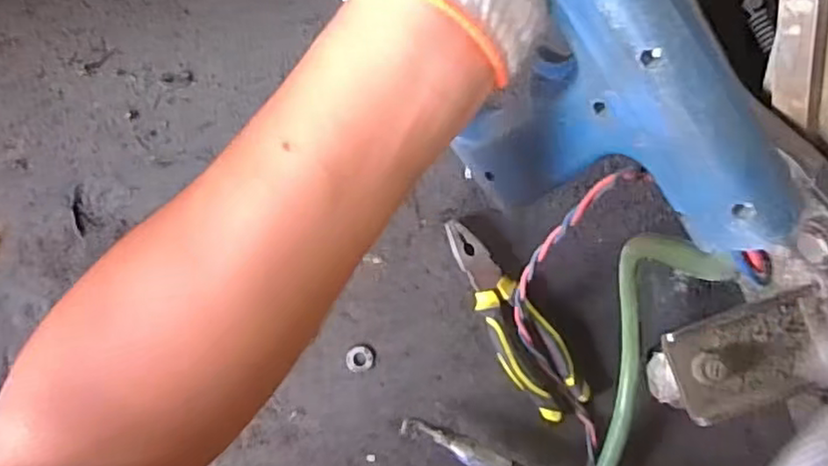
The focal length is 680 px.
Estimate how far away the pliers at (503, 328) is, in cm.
61.4
